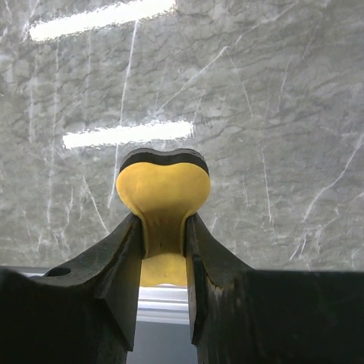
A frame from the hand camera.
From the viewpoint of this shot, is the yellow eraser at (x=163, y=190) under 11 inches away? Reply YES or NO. YES
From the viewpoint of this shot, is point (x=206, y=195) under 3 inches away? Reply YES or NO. NO
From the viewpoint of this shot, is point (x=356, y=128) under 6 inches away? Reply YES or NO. NO
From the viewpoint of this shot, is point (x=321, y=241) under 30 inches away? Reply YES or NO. YES
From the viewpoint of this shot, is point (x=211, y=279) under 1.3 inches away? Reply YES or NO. NO
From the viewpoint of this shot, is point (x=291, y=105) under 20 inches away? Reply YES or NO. YES
